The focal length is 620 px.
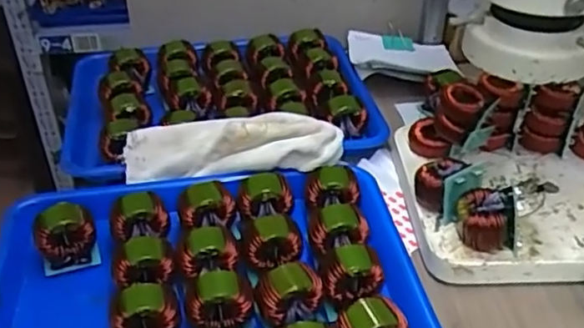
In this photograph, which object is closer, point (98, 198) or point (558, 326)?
point (558, 326)

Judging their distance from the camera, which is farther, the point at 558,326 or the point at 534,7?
the point at 558,326

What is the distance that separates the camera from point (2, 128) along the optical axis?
170.8 cm

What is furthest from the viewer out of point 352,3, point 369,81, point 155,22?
point 155,22

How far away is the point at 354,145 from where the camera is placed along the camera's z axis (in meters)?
0.627

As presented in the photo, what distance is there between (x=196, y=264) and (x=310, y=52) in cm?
36.0

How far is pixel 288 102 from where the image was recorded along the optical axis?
64.5 centimetres

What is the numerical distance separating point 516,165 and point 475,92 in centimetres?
8.5

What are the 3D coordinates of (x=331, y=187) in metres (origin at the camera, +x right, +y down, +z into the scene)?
(0.034, 0.020, 0.536)

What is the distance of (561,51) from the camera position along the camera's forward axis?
44.1 centimetres

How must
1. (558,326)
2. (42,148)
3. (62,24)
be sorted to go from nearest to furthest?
(558,326) → (62,24) → (42,148)

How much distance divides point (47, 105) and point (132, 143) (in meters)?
1.200

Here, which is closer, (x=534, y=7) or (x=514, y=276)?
(x=534, y=7)

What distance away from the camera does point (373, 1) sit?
81.5 cm

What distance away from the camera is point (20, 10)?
154.2 cm

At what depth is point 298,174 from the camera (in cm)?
57.6

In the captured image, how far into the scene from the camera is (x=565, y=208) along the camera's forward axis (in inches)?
21.58

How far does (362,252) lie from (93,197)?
0.824 ft

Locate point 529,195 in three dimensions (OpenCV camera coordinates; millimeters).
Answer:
(211, 28, 560)

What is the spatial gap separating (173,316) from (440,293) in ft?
0.715

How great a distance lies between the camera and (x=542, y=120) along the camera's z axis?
588 millimetres

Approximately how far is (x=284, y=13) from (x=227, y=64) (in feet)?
0.696

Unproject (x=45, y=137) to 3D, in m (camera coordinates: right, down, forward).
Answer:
(-0.699, -0.076, 1.716)
